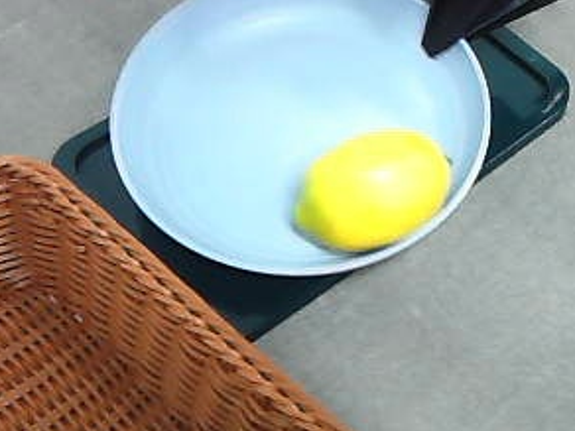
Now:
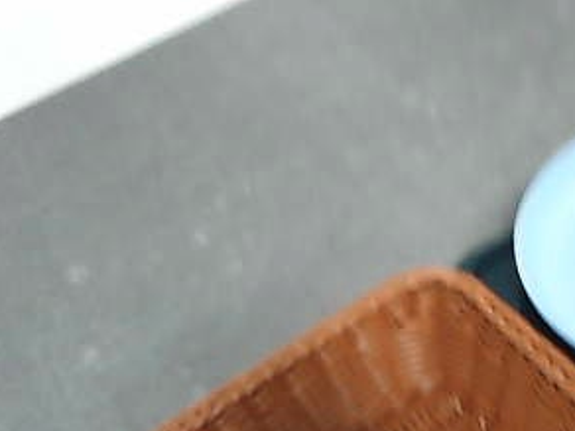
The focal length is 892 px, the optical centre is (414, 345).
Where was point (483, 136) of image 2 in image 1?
[94, 11]
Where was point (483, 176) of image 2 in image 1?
[92, 54]
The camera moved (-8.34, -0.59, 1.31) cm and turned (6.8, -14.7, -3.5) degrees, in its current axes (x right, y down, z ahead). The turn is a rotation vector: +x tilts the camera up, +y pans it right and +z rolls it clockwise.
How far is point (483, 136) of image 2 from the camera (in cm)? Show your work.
In image 1: (94, 11)
Lens distortion: small
Corrected for the turn = (94, 11) rotated by (-6.8, 14.7, 3.5) degrees = (358, 131)
Parallax in x = 358 - 483 = -125 px
Pixels from centre = 358 - 414 = -56 px
Depth = (focal length × move right - pixels from centre × move ahead) / parallax = (892 × (-8.34) - (-56) × 1.31) / (-125) = (-7439.28 - (-73.36)) / (-125) = -7365.92 / (-125) = 58.9 cm
